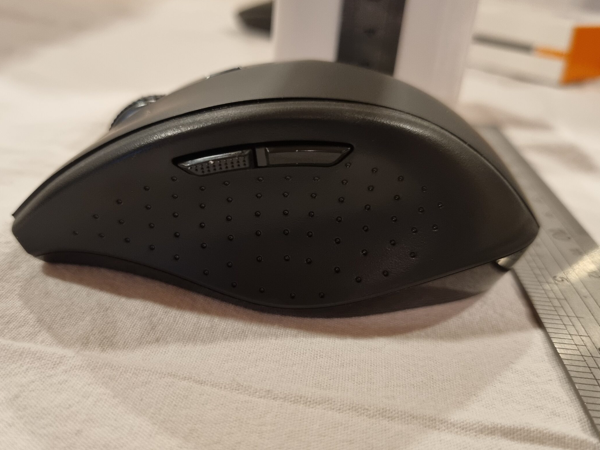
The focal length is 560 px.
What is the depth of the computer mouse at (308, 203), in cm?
13.3
